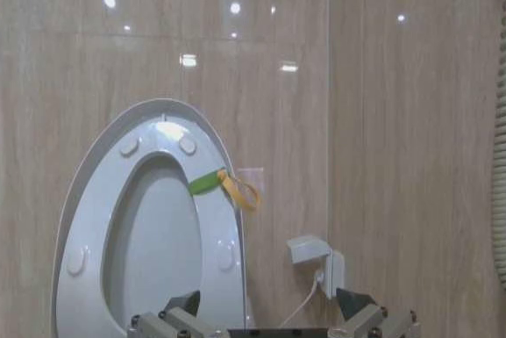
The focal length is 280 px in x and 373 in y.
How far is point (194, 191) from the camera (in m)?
0.605
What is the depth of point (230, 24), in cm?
90.4
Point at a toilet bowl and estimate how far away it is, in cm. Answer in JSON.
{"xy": [142, 242], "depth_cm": 63.3}
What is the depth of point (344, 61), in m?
0.818
